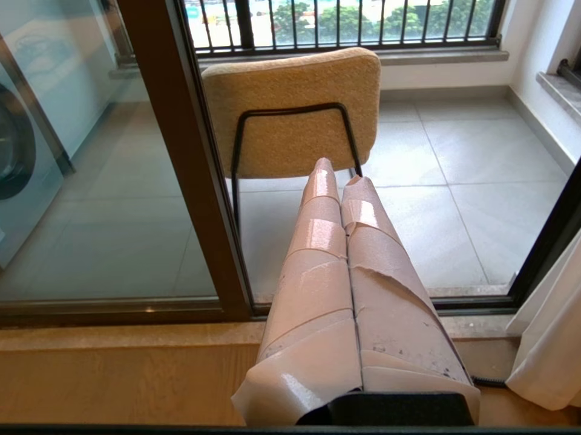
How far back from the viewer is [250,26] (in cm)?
229.8

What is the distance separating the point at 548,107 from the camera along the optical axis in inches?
77.65

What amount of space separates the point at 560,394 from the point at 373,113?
93.7 cm

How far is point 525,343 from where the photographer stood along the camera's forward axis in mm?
1022

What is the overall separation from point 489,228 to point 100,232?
4.901 feet

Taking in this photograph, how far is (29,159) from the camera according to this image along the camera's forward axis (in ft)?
3.08

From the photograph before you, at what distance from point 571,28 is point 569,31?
0.01m

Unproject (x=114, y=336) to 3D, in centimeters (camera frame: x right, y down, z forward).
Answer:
(-61.8, 41.7, 137.5)

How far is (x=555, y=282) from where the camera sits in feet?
2.83

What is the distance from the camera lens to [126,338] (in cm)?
136.4

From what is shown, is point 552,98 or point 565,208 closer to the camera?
point 565,208

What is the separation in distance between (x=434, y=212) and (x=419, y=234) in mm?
163

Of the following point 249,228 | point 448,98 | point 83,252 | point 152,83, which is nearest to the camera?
point 152,83

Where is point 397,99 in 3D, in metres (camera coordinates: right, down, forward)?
(0.674, -0.745, 2.441)

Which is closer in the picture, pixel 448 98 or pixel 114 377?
pixel 114 377

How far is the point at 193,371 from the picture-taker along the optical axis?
1.27 m

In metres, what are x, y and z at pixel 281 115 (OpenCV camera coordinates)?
(-0.028, -0.313, 1.200)

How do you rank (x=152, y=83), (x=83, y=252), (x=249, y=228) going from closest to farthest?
(x=152, y=83), (x=83, y=252), (x=249, y=228)

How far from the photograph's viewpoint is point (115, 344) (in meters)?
1.35

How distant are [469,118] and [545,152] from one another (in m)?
0.46

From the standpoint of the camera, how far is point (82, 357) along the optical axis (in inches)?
52.32

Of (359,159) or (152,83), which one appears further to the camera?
(359,159)

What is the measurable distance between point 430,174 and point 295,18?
1199 millimetres
